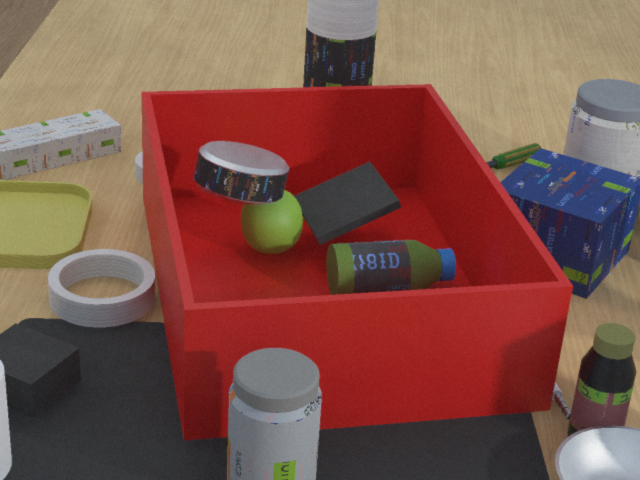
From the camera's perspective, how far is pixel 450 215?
1235 mm

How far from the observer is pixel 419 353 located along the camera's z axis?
0.97 m

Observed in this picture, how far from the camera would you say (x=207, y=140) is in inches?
50.23

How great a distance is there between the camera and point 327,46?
1329 millimetres

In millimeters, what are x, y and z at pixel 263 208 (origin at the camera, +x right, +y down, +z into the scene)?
(-53, -30, 1176)

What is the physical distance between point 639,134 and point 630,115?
0.077ft

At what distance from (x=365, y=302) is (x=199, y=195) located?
1.361 feet

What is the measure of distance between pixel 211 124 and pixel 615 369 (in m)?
0.51

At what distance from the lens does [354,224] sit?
117.2 centimetres

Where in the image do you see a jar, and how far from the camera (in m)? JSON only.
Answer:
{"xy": [274, 417], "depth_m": 0.851}

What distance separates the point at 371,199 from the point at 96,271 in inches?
10.50

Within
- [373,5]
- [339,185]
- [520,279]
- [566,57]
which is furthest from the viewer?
[566,57]

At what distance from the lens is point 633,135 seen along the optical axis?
1243 mm

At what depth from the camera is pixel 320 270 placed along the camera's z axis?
1.19 meters

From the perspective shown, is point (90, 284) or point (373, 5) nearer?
point (90, 284)

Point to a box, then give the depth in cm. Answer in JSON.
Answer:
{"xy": [577, 213], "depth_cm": 115.4}

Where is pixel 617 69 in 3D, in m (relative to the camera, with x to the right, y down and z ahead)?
(0.406, -0.233, 1.706)

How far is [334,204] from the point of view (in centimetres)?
120.2

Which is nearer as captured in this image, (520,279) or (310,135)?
(520,279)
